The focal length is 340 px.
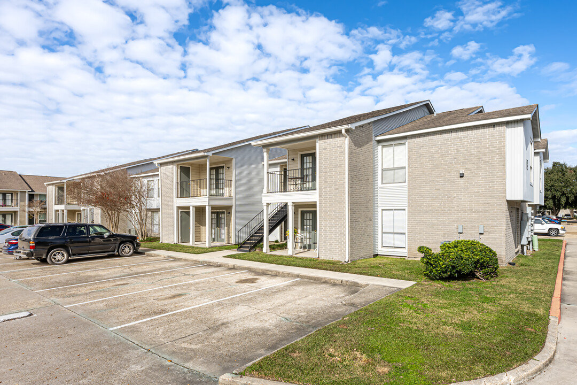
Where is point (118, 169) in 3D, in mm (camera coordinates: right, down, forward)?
(-13951, -1867, 27969)

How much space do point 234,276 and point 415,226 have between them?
8.29 meters

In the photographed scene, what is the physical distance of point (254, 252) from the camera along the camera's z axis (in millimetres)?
17922

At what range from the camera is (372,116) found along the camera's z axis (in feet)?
53.3

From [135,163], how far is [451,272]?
105 feet

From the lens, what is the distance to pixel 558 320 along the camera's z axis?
7.09 metres

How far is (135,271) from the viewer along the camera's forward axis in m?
13.6

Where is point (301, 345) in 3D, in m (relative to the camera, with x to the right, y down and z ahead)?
(0.22, 2.57, 5.72)

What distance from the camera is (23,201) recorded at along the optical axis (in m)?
43.2

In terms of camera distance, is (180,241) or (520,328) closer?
(520,328)

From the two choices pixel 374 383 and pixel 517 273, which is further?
pixel 517 273

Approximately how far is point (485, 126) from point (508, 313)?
8.65 meters

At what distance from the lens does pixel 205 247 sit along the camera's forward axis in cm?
2070

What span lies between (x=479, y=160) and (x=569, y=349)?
30.1 feet

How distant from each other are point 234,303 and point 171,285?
330 cm

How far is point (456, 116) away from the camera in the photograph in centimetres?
1595

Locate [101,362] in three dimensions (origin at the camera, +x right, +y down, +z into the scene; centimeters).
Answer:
(-296, 270, 539)

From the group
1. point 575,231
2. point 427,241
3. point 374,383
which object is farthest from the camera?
point 575,231

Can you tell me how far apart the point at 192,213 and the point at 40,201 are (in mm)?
34022

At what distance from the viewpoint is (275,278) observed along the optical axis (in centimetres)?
1196

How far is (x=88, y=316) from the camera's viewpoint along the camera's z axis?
7840 millimetres

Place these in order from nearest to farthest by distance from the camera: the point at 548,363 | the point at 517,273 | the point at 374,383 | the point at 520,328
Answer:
1. the point at 374,383
2. the point at 548,363
3. the point at 520,328
4. the point at 517,273

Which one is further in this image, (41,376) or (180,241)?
(180,241)
